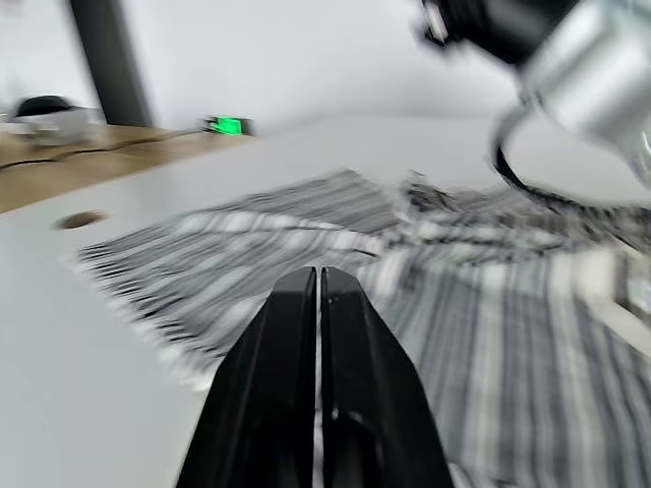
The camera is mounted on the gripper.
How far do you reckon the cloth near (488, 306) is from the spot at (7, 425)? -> 259 mm
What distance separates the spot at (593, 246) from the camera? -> 232 mm
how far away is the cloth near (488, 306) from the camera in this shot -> 191 mm
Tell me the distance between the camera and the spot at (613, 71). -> 159 mm
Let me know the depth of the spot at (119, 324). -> 194 mm
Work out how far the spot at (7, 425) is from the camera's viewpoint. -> 139 mm
